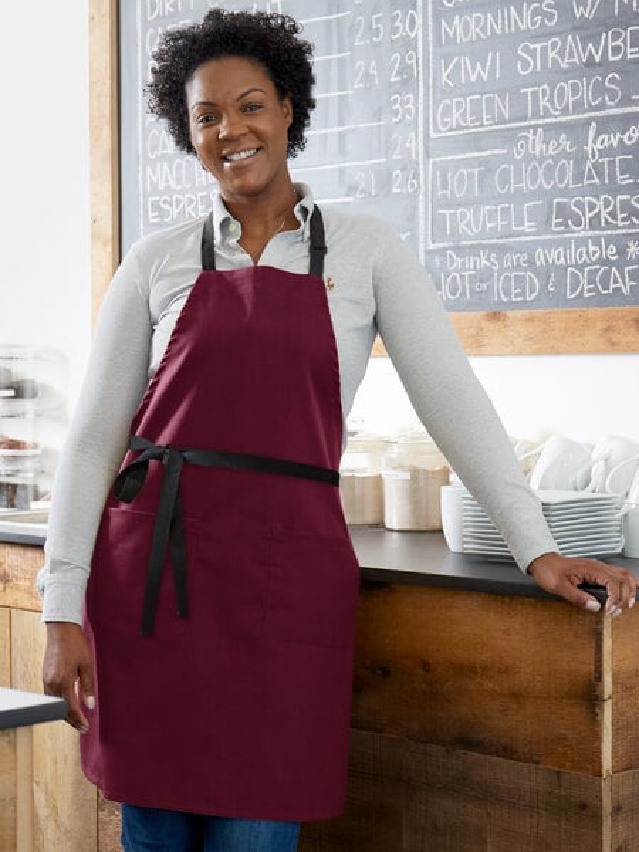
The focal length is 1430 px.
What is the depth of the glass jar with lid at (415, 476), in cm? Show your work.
Edges: (415, 434), (415, 532)
Actual span ≈ 18.9 cm
Span in pixels = 532 - 434 = 98 px
Depth = focal length * actual span / span in pixels = 1430 * 18.9 / 98 = 275.8 cm
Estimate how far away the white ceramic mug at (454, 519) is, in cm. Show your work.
Edges: (453, 483), (451, 552)
Actual span ≈ 11.5 cm
Span in pixels = sqrt((453 - 451)^2 + (552 - 483)^2) = 69 px
Depth = focal length * actual span / span in pixels = 1430 * 11.5 / 69 = 238.3 cm
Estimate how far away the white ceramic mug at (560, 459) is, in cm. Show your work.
Edges: (533, 466), (590, 466)
Actual span ≈ 10.0 cm
Span in pixels = 590 - 533 = 57 px
Depth = focal length * actual span / span in pixels = 1430 * 10.0 / 57 = 250.9 cm
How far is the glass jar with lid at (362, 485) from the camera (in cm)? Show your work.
Edges: (364, 434), (361, 526)
Actual span ≈ 18.5 cm
Span in pixels = sqrt((364 - 361)^2 + (526 - 434)^2) = 92 px
Depth = focal length * actual span / span in pixels = 1430 * 18.5 / 92 = 287.6 cm
